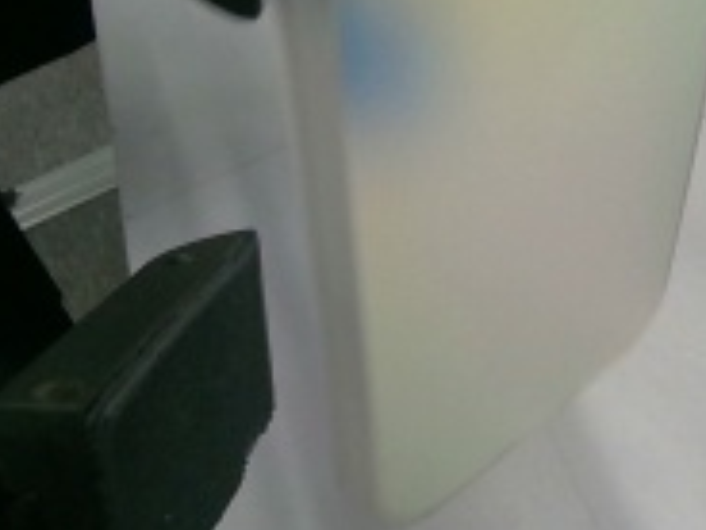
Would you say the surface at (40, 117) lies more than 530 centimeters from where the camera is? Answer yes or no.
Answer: No
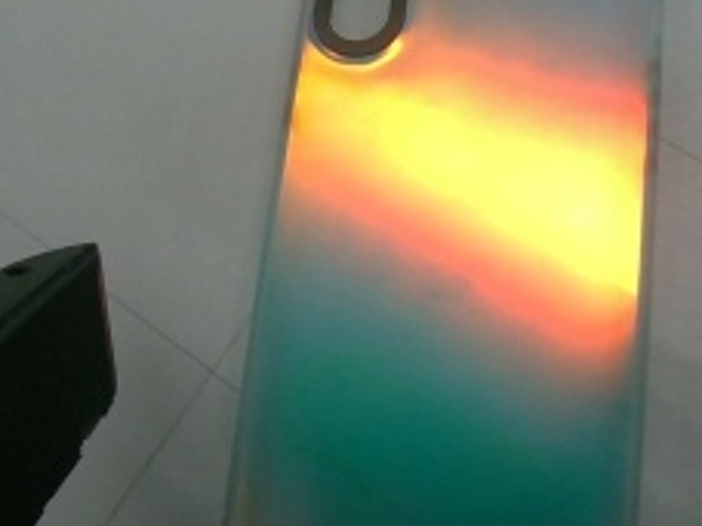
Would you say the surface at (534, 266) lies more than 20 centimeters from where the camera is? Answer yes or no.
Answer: No
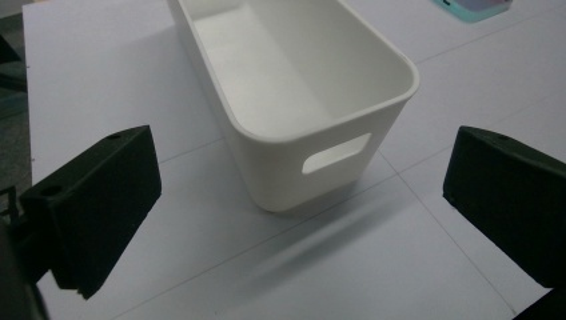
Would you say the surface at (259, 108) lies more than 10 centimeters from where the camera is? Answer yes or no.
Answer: Yes
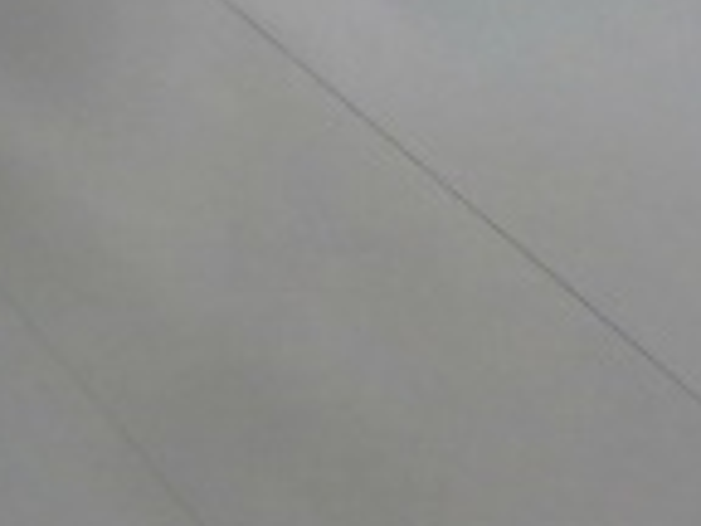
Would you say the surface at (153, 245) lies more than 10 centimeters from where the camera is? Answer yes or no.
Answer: Yes
